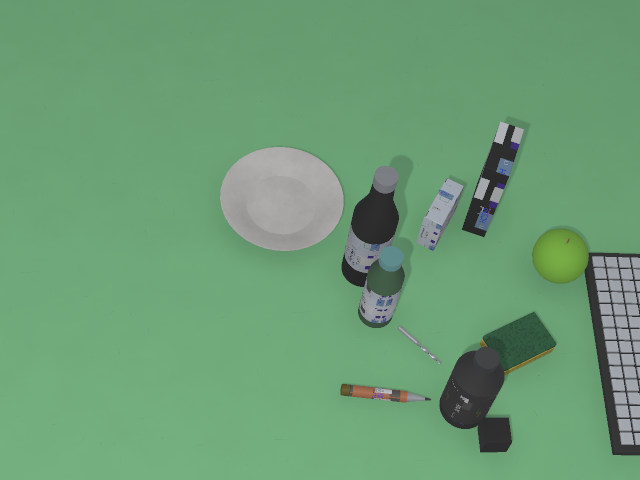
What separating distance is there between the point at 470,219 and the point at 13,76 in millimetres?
708

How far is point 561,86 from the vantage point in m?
1.90

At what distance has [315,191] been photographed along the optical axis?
1749mm

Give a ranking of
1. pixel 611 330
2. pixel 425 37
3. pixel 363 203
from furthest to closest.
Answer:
pixel 425 37
pixel 611 330
pixel 363 203

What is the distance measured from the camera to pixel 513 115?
6.114ft

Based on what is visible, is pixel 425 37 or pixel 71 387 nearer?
pixel 71 387

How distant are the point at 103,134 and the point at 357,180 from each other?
0.38 meters

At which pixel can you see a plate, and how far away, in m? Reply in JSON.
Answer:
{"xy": [281, 198], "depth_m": 1.740}

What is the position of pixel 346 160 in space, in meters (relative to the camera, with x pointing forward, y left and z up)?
(1.790, -0.039, 0.117)

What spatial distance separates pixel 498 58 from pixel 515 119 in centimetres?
11.9

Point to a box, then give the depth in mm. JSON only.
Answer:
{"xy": [493, 178], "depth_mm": 1625}

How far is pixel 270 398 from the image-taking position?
1.58 m

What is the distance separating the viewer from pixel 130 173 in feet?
5.71

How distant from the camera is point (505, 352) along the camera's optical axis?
1624 millimetres

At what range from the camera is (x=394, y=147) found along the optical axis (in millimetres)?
1811

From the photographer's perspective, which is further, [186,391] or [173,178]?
[173,178]

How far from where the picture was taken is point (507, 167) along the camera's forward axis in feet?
5.29

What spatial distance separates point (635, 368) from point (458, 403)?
0.28m

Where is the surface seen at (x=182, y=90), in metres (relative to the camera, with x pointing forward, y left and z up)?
(1.827, 0.206, 0.224)
